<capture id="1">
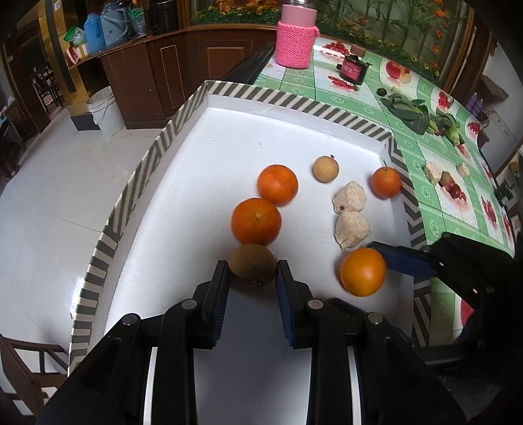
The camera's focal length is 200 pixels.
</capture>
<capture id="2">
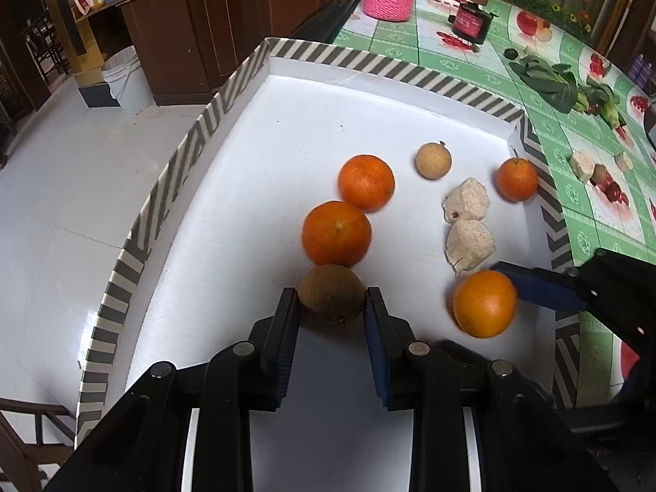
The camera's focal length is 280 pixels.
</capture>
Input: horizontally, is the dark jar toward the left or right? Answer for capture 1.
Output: Right
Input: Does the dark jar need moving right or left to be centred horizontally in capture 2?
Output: Left
